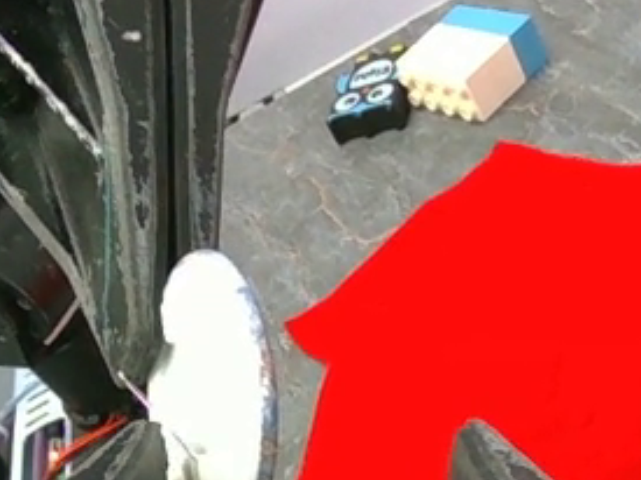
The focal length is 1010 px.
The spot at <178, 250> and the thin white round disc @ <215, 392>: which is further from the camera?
the spot at <178, 250>

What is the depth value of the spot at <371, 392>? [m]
0.455m

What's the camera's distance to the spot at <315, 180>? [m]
0.627m

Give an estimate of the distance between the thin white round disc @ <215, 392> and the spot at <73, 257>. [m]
0.051m

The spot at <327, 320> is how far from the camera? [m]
0.513m

